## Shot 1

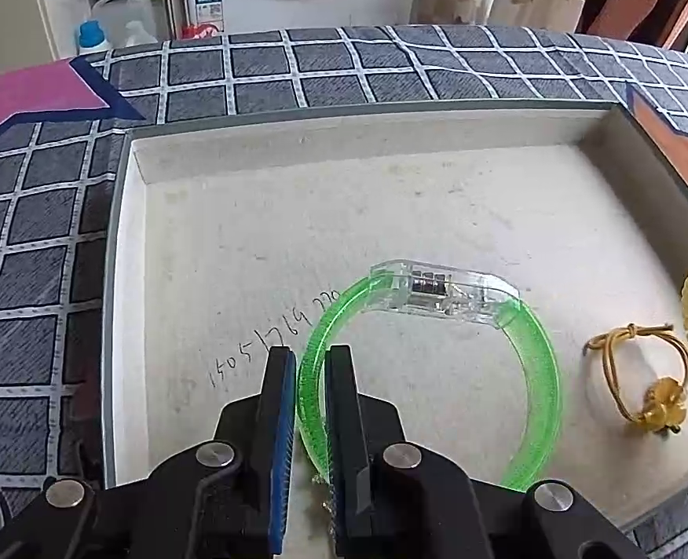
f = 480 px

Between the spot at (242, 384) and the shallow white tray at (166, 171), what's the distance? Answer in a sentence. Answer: A straight line from the spot at (242, 384) to the shallow white tray at (166, 171) would be 0.115 m long.
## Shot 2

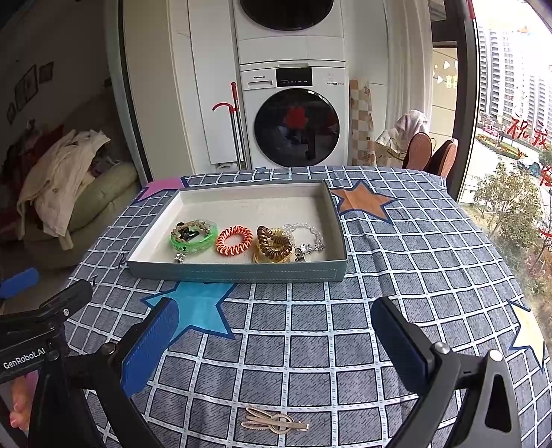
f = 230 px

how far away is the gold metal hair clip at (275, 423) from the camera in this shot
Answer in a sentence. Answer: Judging by eye, the gold metal hair clip at (275, 423) is 0.135 m from the camera.
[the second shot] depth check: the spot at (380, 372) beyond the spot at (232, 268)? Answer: No
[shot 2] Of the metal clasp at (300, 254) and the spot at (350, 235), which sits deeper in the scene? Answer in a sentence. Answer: Of the metal clasp at (300, 254) and the spot at (350, 235), the one with the larger depth is the spot at (350, 235).
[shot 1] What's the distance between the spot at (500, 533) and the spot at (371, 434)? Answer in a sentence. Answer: The distance separating the spot at (500, 533) and the spot at (371, 434) is roughly 0.032 m.
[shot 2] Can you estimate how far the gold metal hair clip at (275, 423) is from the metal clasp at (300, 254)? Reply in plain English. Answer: Straight-line distance, the metal clasp at (300, 254) to the gold metal hair clip at (275, 423): 0.195 m.
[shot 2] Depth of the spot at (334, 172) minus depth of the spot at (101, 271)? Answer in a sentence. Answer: The distance from the camera to the spot at (334, 172) exceeds that to the spot at (101, 271) by 0.209 m.
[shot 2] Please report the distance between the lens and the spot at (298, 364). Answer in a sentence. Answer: From the lens, the spot at (298, 364) is about 0.182 m away.
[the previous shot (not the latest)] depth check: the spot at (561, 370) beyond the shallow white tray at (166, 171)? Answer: No
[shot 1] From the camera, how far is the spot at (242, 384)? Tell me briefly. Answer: The spot at (242, 384) is at a depth of 0.178 m.
